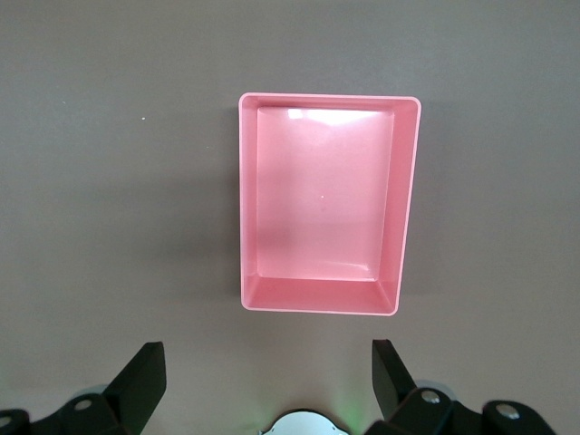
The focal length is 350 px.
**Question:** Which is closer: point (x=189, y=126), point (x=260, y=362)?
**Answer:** point (x=189, y=126)

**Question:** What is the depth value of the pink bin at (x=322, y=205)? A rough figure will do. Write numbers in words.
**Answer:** sixty centimetres

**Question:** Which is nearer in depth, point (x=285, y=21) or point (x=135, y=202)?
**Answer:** point (x=285, y=21)

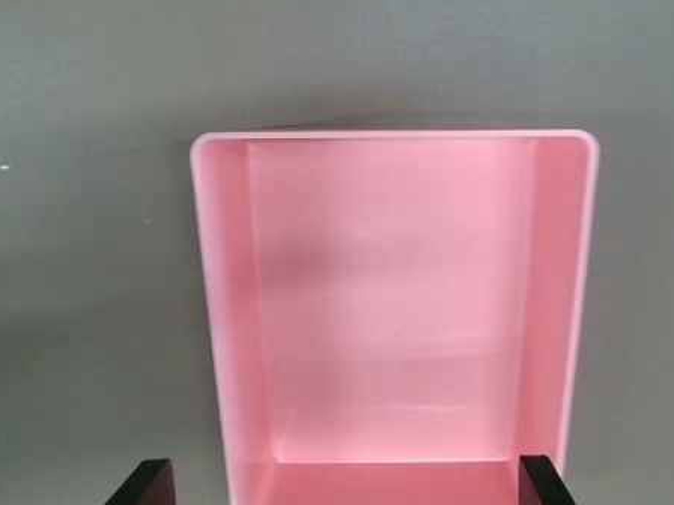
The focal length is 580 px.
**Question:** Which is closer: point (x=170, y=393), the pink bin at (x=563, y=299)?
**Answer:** the pink bin at (x=563, y=299)

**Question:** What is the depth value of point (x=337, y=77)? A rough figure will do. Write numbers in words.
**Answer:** forty-two centimetres

